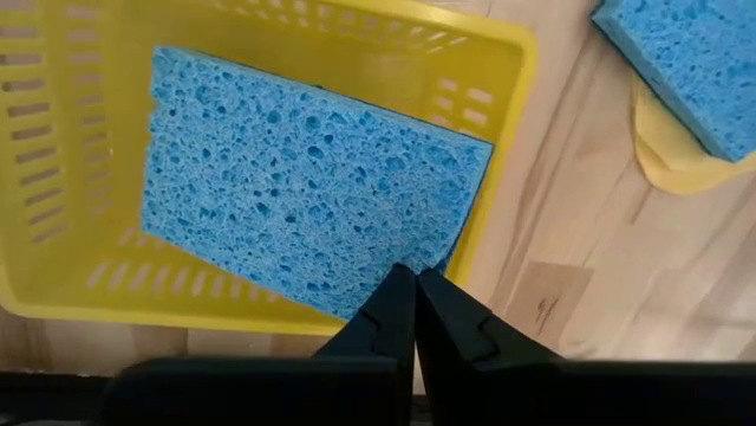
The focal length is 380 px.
further back: the light-blue sponge at 311,188 or the small yellow slotted plastic tray:
The small yellow slotted plastic tray
the light-blue sponge at 311,188 aperture needed:
6.1 cm
